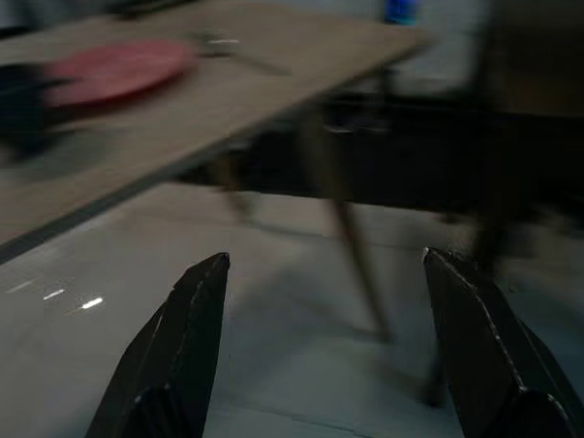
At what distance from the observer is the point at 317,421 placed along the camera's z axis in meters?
0.83

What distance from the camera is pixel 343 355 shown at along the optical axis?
0.94m

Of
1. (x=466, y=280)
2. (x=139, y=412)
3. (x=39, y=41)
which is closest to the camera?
(x=139, y=412)

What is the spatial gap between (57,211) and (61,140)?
131mm

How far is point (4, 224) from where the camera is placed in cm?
31.8

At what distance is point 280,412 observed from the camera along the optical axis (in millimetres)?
858

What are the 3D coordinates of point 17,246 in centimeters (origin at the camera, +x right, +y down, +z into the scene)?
(-21.6, 2.2, 31.9)

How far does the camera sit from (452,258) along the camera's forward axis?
0.330 feet

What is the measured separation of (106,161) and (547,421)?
1.261ft

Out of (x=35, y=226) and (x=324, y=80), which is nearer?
(x=35, y=226)

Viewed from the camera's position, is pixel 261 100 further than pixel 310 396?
No

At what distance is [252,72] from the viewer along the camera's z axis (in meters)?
0.49

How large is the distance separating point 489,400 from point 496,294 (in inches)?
0.81

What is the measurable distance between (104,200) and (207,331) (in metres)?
0.30

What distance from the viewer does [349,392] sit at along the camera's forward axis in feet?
2.85

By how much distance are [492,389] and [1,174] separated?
0.45 m

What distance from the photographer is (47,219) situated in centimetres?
32.4

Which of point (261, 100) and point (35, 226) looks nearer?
point (35, 226)

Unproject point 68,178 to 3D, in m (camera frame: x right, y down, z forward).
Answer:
(-0.198, -0.036, 0.359)

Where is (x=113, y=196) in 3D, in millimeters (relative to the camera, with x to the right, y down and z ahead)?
(-155, -20, 354)

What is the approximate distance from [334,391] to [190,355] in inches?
34.53

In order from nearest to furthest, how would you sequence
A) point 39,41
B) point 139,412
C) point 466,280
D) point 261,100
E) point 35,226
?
point 139,412, point 466,280, point 35,226, point 261,100, point 39,41

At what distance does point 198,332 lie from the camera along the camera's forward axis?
0.08m
